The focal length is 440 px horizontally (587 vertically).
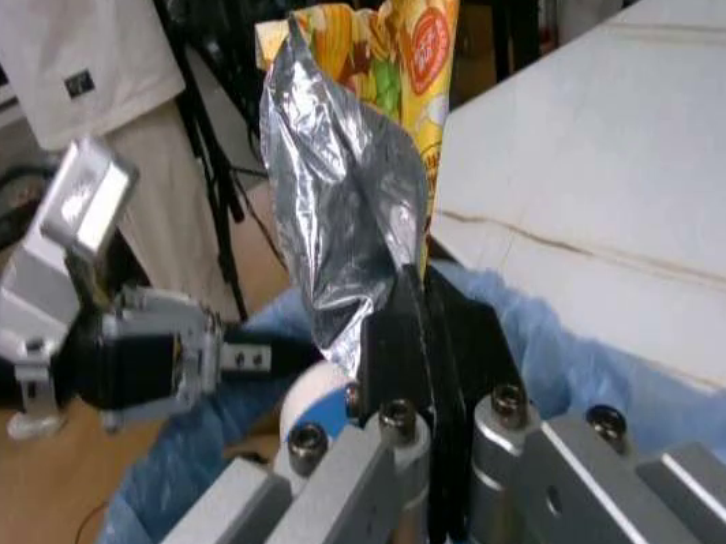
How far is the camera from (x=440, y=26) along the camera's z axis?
0.135 m

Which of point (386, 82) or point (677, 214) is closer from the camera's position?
point (386, 82)

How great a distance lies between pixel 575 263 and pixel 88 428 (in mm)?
1751

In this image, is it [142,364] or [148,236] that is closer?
[142,364]

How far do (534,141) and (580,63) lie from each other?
0.169m

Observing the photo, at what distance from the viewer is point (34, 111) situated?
850 millimetres

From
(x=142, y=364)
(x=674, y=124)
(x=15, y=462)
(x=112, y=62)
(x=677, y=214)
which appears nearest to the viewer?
(x=142, y=364)

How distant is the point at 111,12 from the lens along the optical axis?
848 mm

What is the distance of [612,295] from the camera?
0.331 metres

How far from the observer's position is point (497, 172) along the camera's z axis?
0.486 meters

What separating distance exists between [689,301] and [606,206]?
0.110 meters

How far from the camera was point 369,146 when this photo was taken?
0.433 feet

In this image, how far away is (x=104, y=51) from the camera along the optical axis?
85.7 centimetres

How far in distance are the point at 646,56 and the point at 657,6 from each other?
0.147 meters

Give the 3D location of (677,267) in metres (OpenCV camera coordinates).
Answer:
(0.238, -0.002, 0.328)

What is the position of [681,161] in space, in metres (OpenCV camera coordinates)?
(0.296, -0.077, 0.404)

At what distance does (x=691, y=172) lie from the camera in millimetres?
391

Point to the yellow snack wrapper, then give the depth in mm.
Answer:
(355, 141), 132 mm
